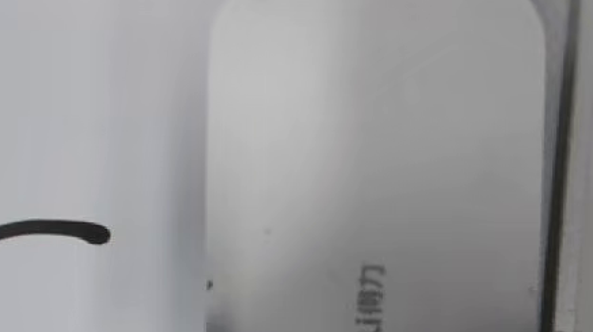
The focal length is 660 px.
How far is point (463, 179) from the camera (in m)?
0.128
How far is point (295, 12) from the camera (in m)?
0.128
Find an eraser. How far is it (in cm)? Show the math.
Location: (372, 214)
Endpoints: (211, 278), (539, 282)
Size in the image = √((539 − 211)² + (282 − 278)²) = 328 px
True size ≈ 6.4 cm
Depth = focal length × true size ÷ size in the image = 660 × 6.4 ÷ 328 = 12.9 cm
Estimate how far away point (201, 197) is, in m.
0.162
